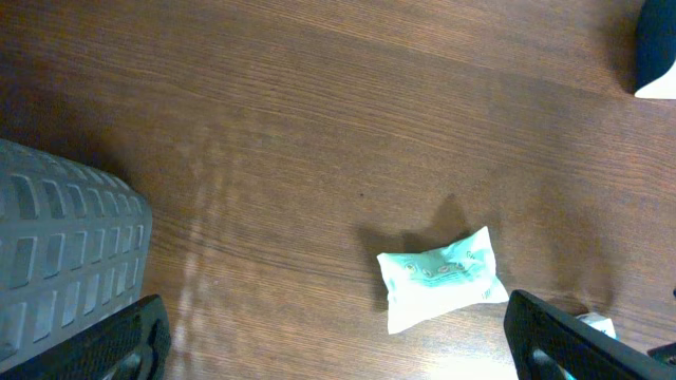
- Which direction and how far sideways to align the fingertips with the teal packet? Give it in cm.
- 10 centimeters to the right.
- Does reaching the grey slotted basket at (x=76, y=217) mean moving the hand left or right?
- Left.
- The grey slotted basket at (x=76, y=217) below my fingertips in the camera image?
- No.
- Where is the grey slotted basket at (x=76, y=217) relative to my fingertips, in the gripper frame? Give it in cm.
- 17 centimeters to the left, 4 centimeters down, 12 centimeters forward.
